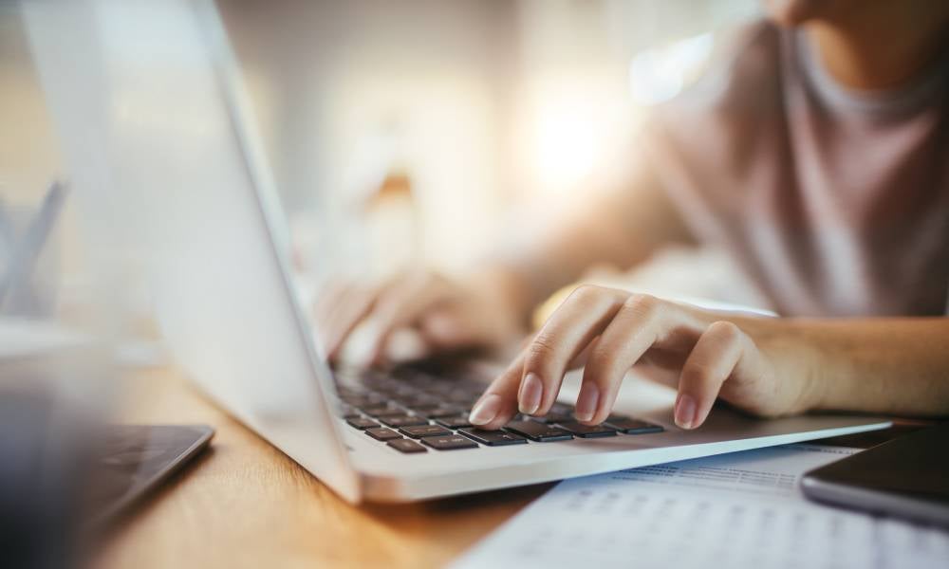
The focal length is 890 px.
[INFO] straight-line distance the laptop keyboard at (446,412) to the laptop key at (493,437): 6.8 cm.
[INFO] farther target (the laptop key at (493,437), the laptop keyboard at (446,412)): The laptop keyboard.
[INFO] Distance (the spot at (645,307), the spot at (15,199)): 25.2 cm.
